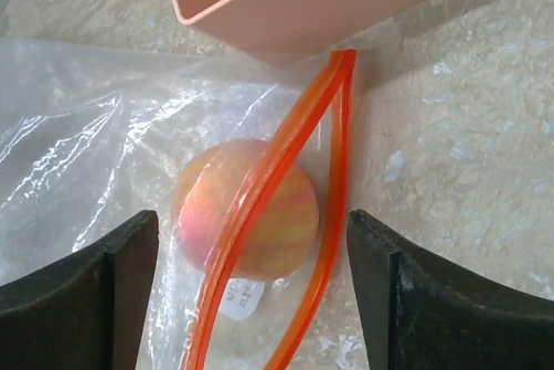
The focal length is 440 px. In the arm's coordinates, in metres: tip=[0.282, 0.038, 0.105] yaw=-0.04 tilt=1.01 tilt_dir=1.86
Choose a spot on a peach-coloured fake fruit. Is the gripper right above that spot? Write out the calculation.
Peach-coloured fake fruit: at (281, 240)
Spot straight below the gripper: (312, 211)
Offset right in the picture ≈ -0.009 m
Offset up in the picture ≈ -0.012 m
Picture right, in the arm's axes = (cos(yaw), sin(yaw)) = (cos(-0.04), sin(-0.04)) = (0.999, -0.040)
Picture up, in the arm's axes = (-sin(yaw), cos(yaw)) = (0.040, 0.999)
Move = offset right × picture right + offset up × picture up = -0.009 × (0.999, -0.040) + (-0.012) × (0.040, 0.999) = (-0.009, -0.012) m
Goal = tip + move = (0.282, 0.038) + (-0.009, -0.012) = (0.273, 0.026) m
Distance to move = √((-0.009)² + (-0.012)²) = 0.015 m
Lined up (within 0.02 m)? 0.015 < 0.02, so yes
